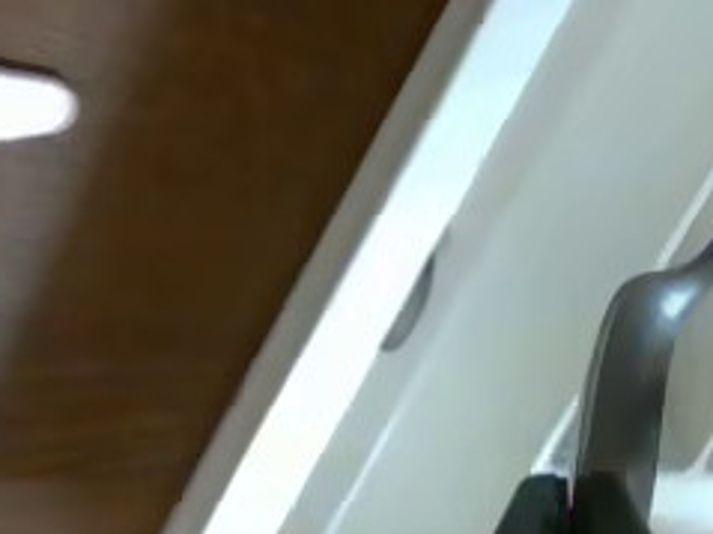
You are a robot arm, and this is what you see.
**Question:** The point at x=568, y=496 is how far from the camera? Reply in plain English.
**Answer:** The camera is 8.7 centimetres from the point at x=568, y=496.

**Question:** Tell me how far into the scene the point at x=601, y=174 sits, measured from the camera. Reply in plain English.
**Answer:** Somewhere near 26.0 centimetres.

**Question:** If you measured from the camera, would the point at x=165, y=192 or the point at x=487, y=19 be closer? Reply in plain English.
**Answer:** the point at x=487, y=19

**Question:** depth check: the point at x=335, y=290 beyond the point at x=269, y=290?
**Answer:** Nope.

**Question:** What depth would a depth sensor at the camera report for the point at x=159, y=401? Reply in plain English.
**Answer:** Maybe 26.1 centimetres.

**Question:** Distance from the point at x=269, y=290 to the point at x=159, y=401? Reply in plain English.
**Answer:** I get 3.8 centimetres.

